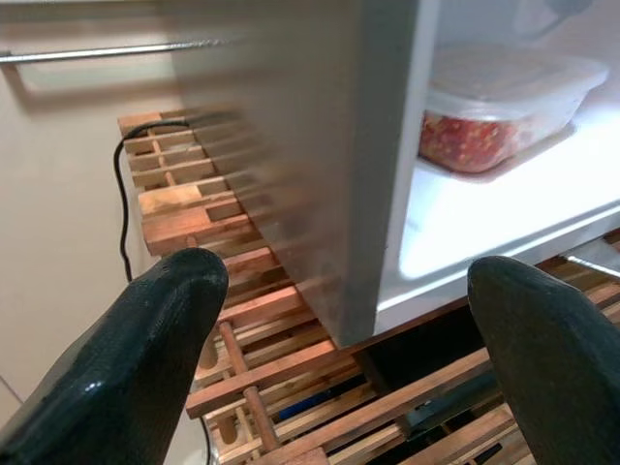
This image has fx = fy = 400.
- which nearer the spot at 327,282 or the spot at 497,290: spot at 497,290
- Euclidean the spot at 541,277–the spot at 497,290 (mm): 9
- Distance (the spot at 245,294, the spot at 237,337) (mm): 37
